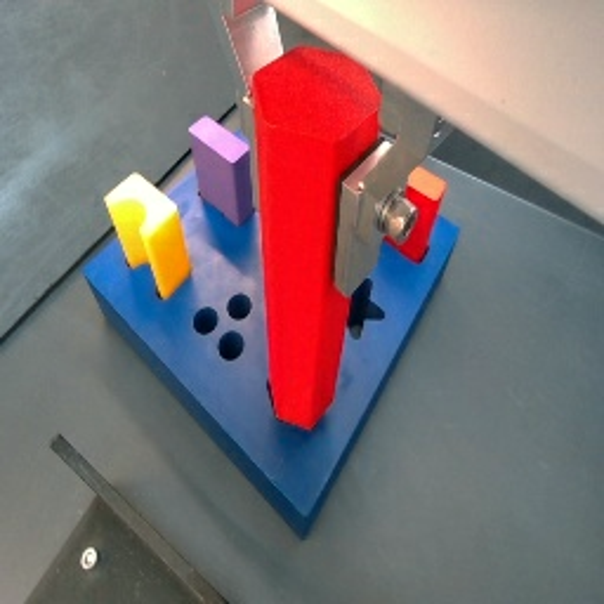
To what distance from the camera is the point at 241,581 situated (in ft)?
0.790

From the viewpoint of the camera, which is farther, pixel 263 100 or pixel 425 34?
pixel 263 100

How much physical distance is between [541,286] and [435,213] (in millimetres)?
166

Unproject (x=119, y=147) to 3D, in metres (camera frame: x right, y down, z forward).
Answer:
(-0.188, -0.124, 0.391)

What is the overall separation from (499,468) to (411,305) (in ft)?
0.372

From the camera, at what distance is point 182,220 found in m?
0.323

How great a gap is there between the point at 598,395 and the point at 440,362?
13.0 centimetres

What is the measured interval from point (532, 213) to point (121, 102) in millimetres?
460

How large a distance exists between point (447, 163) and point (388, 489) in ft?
1.010

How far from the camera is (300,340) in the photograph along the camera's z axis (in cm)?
16.4

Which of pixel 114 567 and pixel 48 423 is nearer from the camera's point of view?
pixel 114 567

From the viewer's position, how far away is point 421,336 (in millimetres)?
329

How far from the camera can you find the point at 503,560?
0.815ft

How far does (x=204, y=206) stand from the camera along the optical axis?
33.1 cm

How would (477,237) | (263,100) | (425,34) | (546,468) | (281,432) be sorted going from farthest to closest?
(477,237) → (546,468) → (281,432) → (263,100) → (425,34)

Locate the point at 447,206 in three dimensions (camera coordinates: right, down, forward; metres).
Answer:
(0.168, -0.079, 0.407)

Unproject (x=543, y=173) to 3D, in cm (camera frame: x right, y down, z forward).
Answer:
(4.5, -1.7, 6.5)

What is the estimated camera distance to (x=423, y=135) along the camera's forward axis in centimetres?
9.6

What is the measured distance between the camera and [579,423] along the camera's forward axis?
294mm

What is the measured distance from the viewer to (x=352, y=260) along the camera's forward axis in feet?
0.426

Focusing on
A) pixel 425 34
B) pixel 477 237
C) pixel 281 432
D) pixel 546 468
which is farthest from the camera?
pixel 477 237

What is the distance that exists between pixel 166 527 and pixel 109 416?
8.4 centimetres

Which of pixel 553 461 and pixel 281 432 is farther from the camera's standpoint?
pixel 553 461
